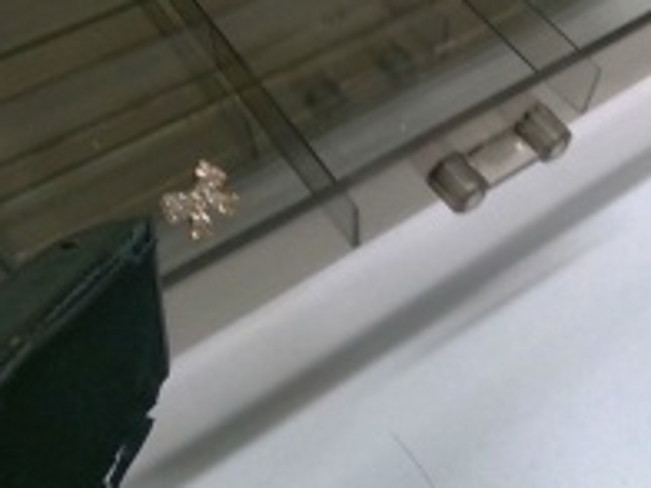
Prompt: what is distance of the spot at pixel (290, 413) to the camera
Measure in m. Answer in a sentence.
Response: The spot at pixel (290, 413) sits 0.185 metres from the camera.

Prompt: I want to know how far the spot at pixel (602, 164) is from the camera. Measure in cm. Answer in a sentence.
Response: The estimated depth of the spot at pixel (602, 164) from the camera is 21.6 centimetres.

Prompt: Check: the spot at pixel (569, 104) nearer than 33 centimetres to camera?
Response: yes

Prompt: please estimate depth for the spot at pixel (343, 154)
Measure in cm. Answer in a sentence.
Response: Measured from the camera, the spot at pixel (343, 154) is 21.7 centimetres away.

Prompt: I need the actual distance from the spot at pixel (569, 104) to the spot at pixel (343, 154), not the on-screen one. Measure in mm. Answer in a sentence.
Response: The estimated distance from the spot at pixel (343, 154) to the spot at pixel (569, 104) is 72 millimetres.

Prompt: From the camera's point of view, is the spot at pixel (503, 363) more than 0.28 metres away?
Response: no

